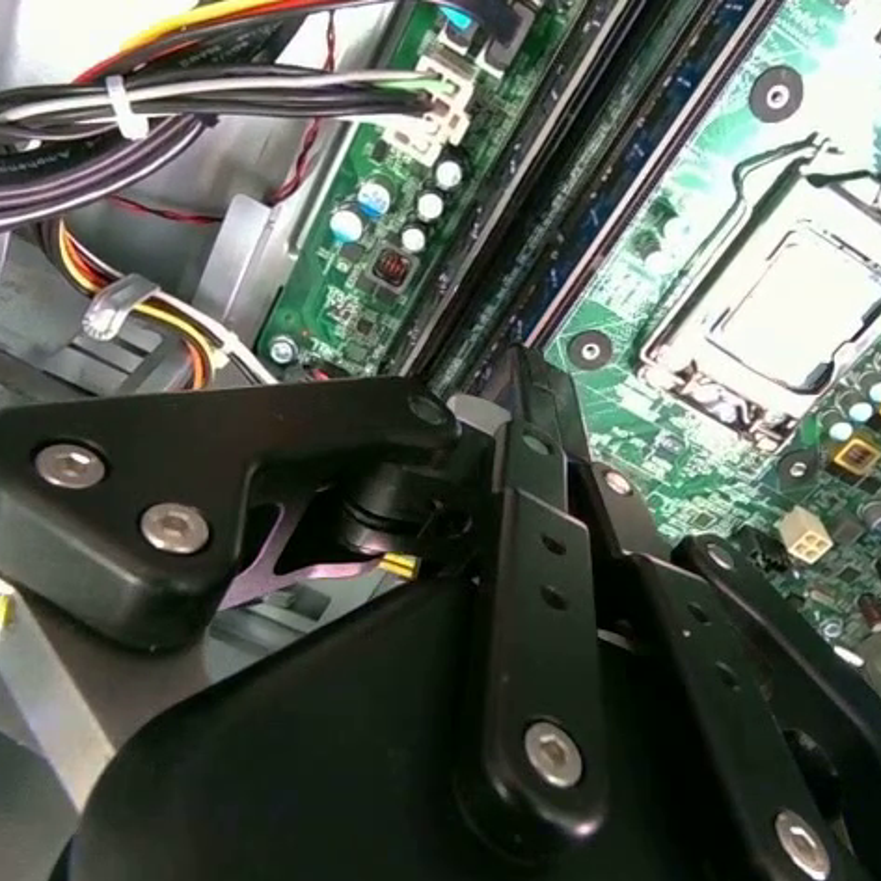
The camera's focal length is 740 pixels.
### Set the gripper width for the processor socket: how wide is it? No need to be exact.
5 cm

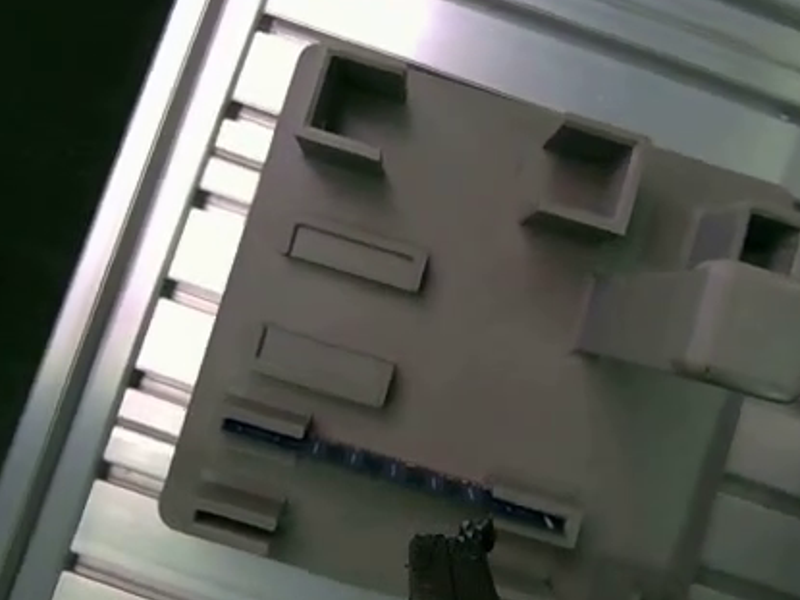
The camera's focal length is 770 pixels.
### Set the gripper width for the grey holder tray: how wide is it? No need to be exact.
21 cm

